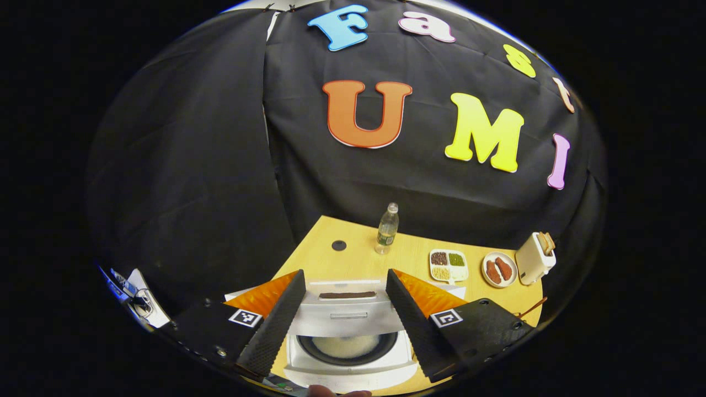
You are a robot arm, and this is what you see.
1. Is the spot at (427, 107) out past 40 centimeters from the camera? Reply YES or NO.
YES
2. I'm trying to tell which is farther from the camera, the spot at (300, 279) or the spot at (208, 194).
the spot at (208, 194)
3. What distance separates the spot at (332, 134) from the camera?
approx. 66.8 centimeters
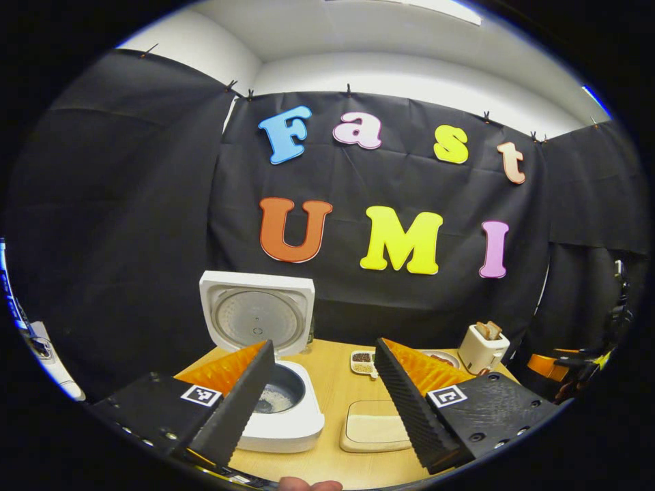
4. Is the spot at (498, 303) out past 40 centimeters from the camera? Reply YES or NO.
YES
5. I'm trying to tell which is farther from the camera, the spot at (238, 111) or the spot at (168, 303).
the spot at (238, 111)
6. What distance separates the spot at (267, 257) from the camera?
approx. 99.4 centimeters
